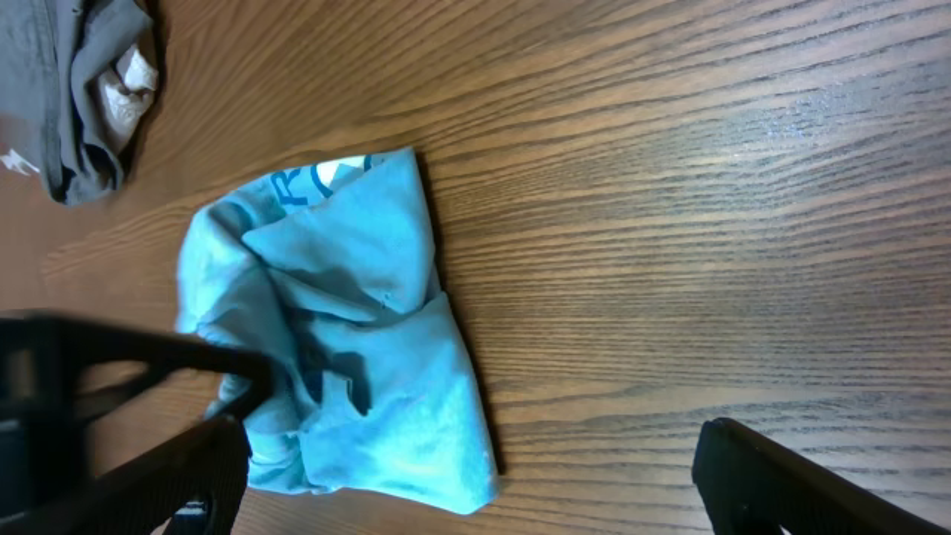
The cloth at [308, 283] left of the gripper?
yes
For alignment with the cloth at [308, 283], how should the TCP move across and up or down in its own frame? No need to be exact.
left by 10 centimetres, down by 6 centimetres
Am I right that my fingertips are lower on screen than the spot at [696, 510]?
no
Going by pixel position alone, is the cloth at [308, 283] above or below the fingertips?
above
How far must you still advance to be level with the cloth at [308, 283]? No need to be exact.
approx. 19 centimetres
